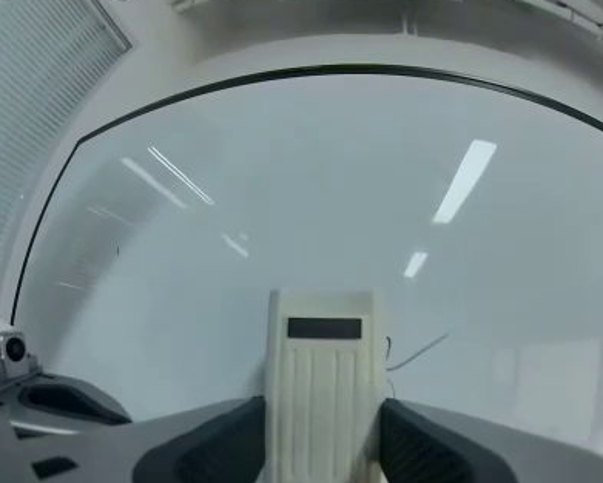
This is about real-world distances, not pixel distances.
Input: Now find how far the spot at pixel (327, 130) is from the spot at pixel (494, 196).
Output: 165 mm
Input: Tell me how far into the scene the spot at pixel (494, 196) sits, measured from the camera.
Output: 160 mm
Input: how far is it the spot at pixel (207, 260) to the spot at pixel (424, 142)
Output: 224 mm
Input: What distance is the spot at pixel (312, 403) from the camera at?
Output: 81 mm
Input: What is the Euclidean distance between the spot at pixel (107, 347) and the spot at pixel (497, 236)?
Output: 382 mm
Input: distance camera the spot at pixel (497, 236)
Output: 147 mm
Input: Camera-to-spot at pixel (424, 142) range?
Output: 197 mm
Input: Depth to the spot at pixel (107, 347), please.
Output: 194 mm
